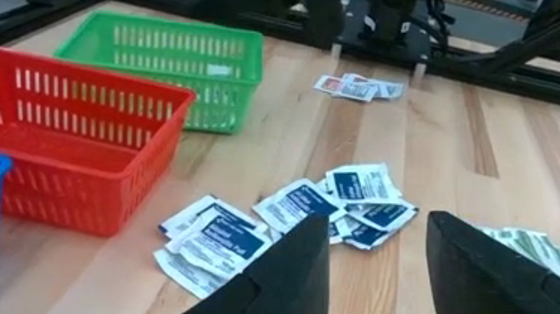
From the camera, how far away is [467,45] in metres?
0.68

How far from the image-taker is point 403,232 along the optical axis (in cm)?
34.0

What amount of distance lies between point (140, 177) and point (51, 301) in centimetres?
8.1

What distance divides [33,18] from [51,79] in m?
0.21

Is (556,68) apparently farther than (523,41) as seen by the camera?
Yes

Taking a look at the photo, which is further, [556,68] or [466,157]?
[556,68]

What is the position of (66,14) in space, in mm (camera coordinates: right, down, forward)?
(-242, -164, 583)

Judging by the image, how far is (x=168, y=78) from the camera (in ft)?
1.27

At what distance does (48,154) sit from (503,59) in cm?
51.1

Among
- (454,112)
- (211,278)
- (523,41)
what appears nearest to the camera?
(211,278)

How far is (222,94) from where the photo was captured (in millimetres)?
399

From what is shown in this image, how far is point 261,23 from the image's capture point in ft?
2.09

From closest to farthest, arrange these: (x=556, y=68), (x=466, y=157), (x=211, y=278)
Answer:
(x=211, y=278) → (x=466, y=157) → (x=556, y=68)

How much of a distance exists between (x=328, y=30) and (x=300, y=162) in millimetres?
108

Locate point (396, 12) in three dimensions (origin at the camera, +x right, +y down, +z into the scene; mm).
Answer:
(144, -179, 585)

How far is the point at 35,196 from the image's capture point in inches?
11.49

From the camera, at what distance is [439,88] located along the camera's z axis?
0.57 metres

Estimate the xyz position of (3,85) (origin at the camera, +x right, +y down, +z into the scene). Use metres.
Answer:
(-0.199, -0.052, 0.376)

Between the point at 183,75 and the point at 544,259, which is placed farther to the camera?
the point at 183,75

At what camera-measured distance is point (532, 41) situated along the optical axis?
1.841 ft

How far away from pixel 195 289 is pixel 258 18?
1.461ft

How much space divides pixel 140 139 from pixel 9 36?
0.780 feet

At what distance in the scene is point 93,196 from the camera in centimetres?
28.3
